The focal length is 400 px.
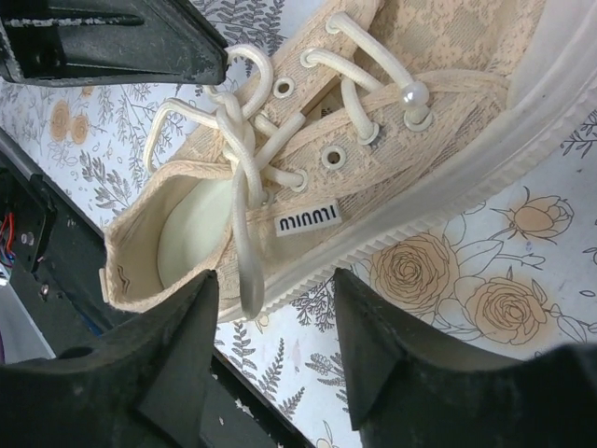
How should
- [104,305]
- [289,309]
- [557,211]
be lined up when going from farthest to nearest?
1. [104,305]
2. [289,309]
3. [557,211]

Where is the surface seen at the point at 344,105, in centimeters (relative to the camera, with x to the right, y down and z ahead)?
(1.7, -4.5, 15.4)

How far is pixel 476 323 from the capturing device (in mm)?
172

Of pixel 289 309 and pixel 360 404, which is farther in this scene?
pixel 289 309

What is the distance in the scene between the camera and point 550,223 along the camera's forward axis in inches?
6.29

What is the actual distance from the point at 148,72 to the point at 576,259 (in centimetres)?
18.2

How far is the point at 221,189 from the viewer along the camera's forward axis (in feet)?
0.585

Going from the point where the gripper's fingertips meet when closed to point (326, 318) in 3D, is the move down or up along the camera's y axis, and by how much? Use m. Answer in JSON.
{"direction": "down", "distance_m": 0.029}

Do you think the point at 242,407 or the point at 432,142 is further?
the point at 242,407

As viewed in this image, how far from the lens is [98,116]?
13.28 inches

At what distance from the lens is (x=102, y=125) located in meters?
0.334

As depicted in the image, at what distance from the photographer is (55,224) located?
370 millimetres

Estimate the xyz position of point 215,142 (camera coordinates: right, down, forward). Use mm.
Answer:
(-33, -32, 159)

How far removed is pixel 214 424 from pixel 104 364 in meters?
0.216

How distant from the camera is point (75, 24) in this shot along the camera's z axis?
14.8cm

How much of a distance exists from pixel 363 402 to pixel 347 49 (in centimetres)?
12.0

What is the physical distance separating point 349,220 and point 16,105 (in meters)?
0.461

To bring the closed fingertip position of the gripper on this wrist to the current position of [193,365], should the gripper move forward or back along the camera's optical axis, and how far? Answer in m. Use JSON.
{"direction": "back", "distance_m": 0.046}

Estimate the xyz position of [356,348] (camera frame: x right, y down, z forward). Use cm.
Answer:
(1.5, 3.3, 10.6)

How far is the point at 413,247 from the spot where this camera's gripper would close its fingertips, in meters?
0.073

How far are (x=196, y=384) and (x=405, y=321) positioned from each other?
5.8cm

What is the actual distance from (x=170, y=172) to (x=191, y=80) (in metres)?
0.039

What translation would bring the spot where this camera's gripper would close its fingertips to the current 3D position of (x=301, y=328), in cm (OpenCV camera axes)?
(1.0, 3.6, 7.0)

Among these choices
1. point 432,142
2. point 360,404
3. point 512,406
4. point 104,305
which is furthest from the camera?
point 104,305

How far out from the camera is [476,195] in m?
0.153

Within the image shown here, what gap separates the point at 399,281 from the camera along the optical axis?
0.626ft

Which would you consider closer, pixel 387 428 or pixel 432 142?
pixel 387 428
